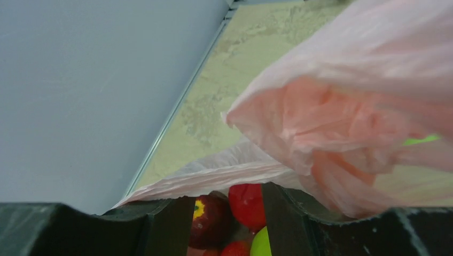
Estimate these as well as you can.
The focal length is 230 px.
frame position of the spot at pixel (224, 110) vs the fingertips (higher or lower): higher
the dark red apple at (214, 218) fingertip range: 14.9 centimeters
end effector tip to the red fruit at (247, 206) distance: 12.9 centimeters
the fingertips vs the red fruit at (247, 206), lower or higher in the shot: higher
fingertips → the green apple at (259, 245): 13.3 centimeters
